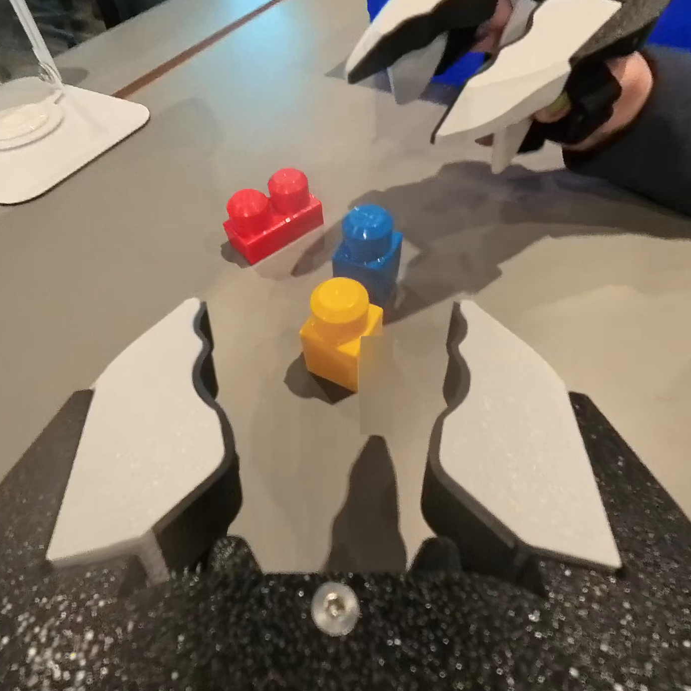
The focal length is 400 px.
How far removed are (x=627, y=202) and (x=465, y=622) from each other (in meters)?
0.328

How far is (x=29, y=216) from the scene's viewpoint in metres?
0.309

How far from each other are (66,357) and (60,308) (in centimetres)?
4.2

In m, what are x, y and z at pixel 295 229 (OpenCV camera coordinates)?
(-0.037, -0.083, 0.275)

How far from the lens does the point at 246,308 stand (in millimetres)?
251

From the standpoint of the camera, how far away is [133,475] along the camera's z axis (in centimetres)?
6.9

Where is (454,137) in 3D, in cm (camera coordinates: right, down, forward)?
(4.2, -8.4, 15.9)

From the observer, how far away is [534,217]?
284 millimetres

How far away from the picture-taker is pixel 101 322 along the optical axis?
24.9 cm

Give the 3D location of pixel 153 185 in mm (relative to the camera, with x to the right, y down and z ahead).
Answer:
(-163, -136, 325)

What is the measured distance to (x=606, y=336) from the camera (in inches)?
9.03

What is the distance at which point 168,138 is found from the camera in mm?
362

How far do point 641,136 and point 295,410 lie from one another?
25.9cm

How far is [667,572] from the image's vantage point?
6.1cm

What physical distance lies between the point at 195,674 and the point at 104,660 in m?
0.011

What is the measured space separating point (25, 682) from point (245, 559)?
2.6cm

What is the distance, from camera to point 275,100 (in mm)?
391
